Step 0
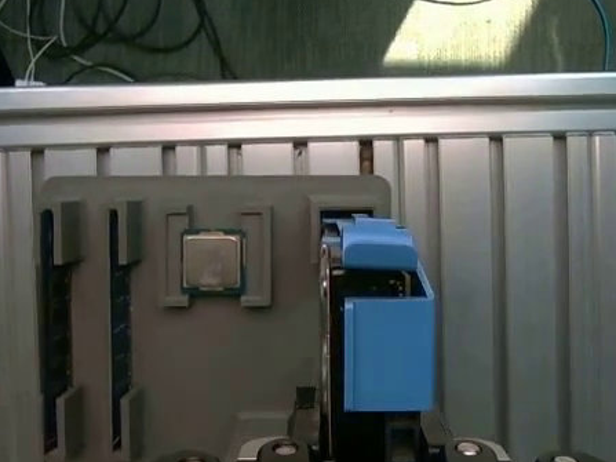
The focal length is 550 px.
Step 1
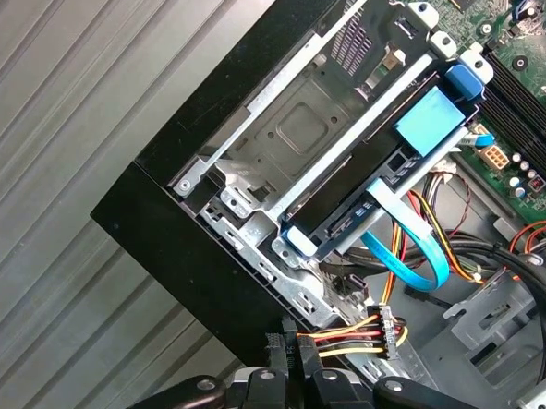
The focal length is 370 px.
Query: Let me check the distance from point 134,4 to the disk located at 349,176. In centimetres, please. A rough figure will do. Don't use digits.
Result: Twenty-eight centimetres.
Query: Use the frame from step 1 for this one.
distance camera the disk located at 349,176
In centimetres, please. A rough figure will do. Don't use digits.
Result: Eighteen centimetres.
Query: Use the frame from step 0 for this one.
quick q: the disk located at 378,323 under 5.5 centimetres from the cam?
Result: No.
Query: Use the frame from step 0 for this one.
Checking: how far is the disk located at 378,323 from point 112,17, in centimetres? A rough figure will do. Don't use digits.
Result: One hundred twenty-two centimetres.
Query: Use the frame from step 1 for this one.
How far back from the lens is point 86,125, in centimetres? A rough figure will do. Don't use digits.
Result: Thirty-five centimetres.
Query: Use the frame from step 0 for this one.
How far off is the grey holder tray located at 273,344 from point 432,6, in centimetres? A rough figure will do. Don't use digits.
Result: One hundred centimetres.
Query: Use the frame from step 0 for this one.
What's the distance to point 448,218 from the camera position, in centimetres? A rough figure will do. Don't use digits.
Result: Thirty-three centimetres.
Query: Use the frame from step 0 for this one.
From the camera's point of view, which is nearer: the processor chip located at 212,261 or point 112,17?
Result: The processor chip located at 212,261.
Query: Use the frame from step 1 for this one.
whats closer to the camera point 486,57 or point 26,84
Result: Point 486,57.
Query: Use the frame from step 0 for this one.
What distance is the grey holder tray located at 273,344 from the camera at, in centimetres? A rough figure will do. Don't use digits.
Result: Thirty-three centimetres.
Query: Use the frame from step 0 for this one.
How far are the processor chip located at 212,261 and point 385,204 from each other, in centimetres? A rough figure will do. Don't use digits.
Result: Eleven centimetres.
